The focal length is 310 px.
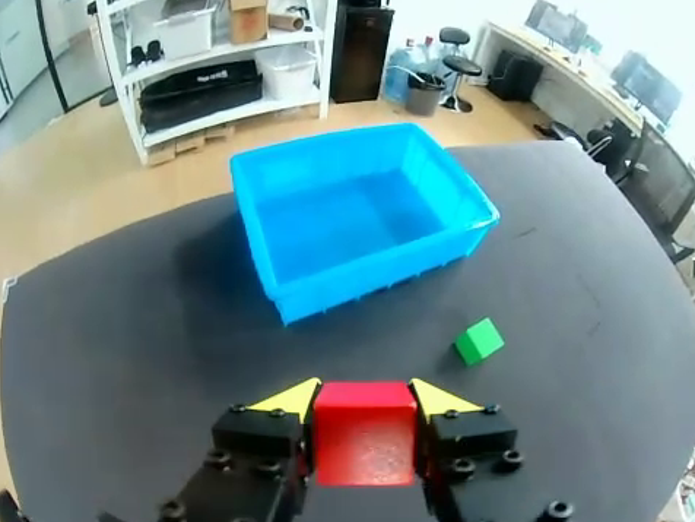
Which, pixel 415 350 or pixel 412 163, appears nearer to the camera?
pixel 415 350

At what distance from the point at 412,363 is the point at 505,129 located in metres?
2.323

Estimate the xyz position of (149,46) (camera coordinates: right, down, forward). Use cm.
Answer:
(-99.2, -105.6, 99.6)

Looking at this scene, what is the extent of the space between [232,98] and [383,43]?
972mm

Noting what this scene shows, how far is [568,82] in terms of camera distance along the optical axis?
1.851 metres

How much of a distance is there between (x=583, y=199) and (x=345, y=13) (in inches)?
63.82

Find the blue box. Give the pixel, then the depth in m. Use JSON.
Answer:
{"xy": [358, 222], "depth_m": 0.339}

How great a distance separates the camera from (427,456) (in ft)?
0.240

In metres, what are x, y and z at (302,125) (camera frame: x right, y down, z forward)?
(-0.268, -0.797, 1.673)

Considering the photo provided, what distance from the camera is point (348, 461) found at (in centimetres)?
8.1

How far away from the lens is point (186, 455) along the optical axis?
190 mm

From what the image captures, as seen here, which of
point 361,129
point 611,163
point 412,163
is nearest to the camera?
point 361,129

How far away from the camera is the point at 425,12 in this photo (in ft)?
5.342

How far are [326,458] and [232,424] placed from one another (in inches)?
1.23

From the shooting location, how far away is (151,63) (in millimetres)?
1028

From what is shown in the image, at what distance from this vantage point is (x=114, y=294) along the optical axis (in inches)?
10.50

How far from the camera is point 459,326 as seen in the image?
0.926ft

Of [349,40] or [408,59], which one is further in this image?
[408,59]

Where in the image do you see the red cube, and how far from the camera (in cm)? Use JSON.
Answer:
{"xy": [364, 432], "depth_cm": 8.3}
